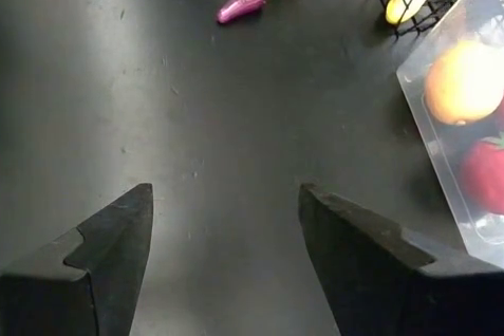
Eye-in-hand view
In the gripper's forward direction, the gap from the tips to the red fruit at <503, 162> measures 0.128 meters.
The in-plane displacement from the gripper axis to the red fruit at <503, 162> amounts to 0.204 meters right and 0.042 meters down.
